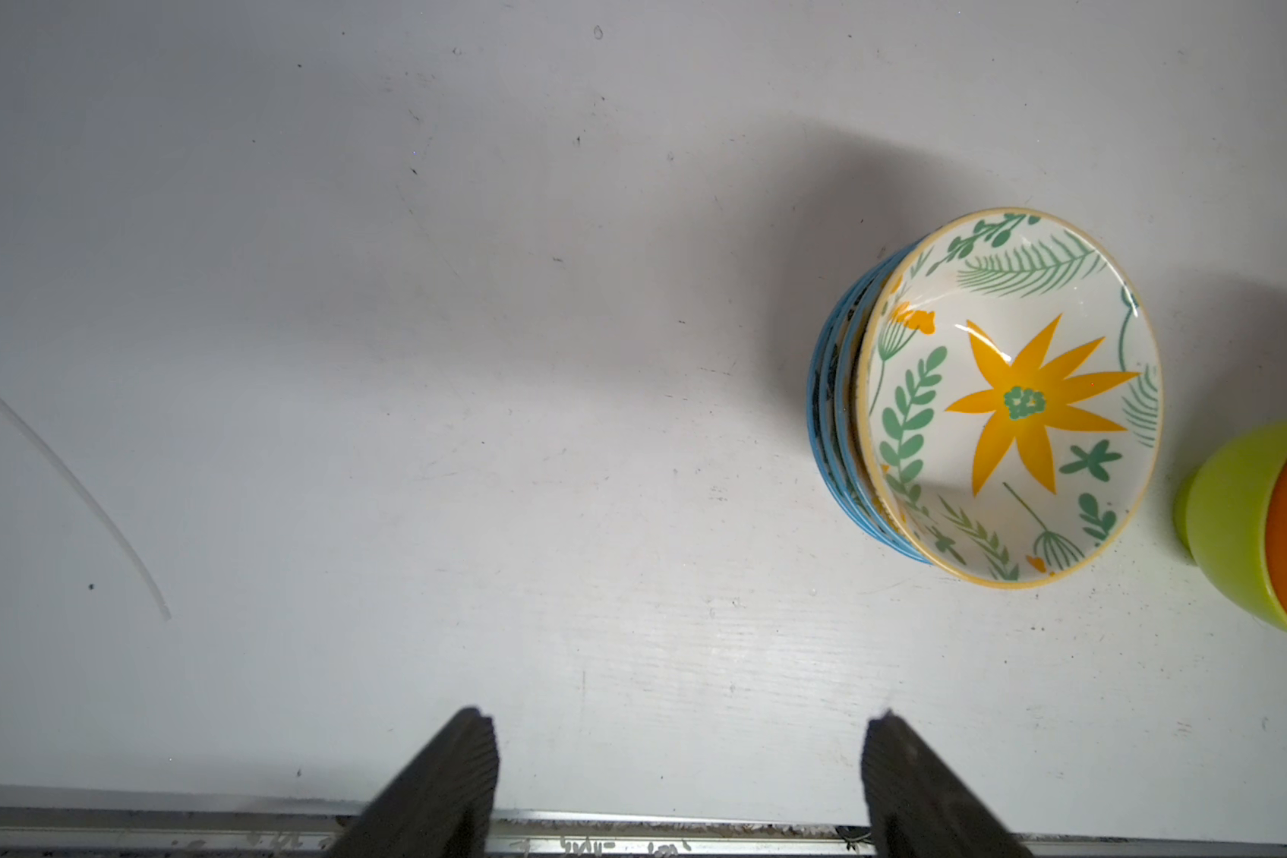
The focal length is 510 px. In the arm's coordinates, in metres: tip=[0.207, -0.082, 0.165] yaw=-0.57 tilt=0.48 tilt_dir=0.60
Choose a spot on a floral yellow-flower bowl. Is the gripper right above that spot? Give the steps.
Floral yellow-flower bowl: pixel (1013, 395)
Spot straight below the gripper: (623, 547)
Gap right in the image ≈ 0.164 m
Gap up in the image ≈ 0.066 m
Image right, in the arm's axes = (cos(yaw), sin(yaw)) = (cos(-0.57), sin(-0.57)) = (0.842, -0.540)
Image up, in the arm's axes = (-sin(yaw), cos(yaw)) = (0.540, 0.842)
Move = gap right * image right + gap up * image up = 0.164 * (0.842, -0.540) + 0.066 * (0.540, 0.842) = (0.174, -0.033) m
New position = tip + move = (0.207, -0.082) + (0.174, -0.033) = (0.381, -0.115) m
Distance to move = sqrt(0.174^2 + (-0.033)^2) = 0.177 m
Lined up (within 0.02 m)? 0.177 >= 0.02, so no
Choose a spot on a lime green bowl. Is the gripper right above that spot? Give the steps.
Lime green bowl: pixel (1234, 521)
Spot straight below the gripper: (623, 547)
Gap right in the image ≈ 0.302 m
Gap up in the image ≈ 0.007 m
Image right, in the arm's axes = (cos(yaw), sin(yaw)) = (cos(-0.57), sin(-0.57)) = (0.842, -0.540)
Image up, in the arm's axes = (-sin(yaw), cos(yaw)) = (0.540, 0.842)
Move = gap right * image right + gap up * image up = 0.302 * (0.842, -0.540) + 0.007 * (0.540, 0.842) = (0.258, -0.157) m
New position = tip + move = (0.207, -0.082) + (0.258, -0.157) = (0.465, -0.239) m
Distance to move = sqrt(0.258^2 + (-0.157)^2) = 0.302 m
Lined up (within 0.02 m)? 0.302 >= 0.02, so no
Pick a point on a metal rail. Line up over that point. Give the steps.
Metal rail: pixel (673, 852)
Spot straight below the gripper: (623, 547)
Gap right in the image ≈ 0.025 m
Gap up in the image ≈ -0.150 m
Image right, in the arm's axes = (cos(yaw), sin(yaw)) = (cos(-0.57), sin(-0.57)) = (0.842, -0.540)
Image up, in the arm's axes = (-sin(yaw), cos(yaw)) = (0.540, 0.842)
Move = gap right * image right + gap up * image up = 0.025 * (0.842, -0.540) + (-0.150) * (0.540, 0.842) = (-0.060, -0.140) m
New position = tip + move = (0.207, -0.082) + (-0.060, -0.140) = (0.147, -0.222) m
Distance to move = sqrt((-0.060)^2 + (-0.140)^2) = 0.152 m
Lined up before the move (within 0.02 m)? 0.152 >= 0.02, so no
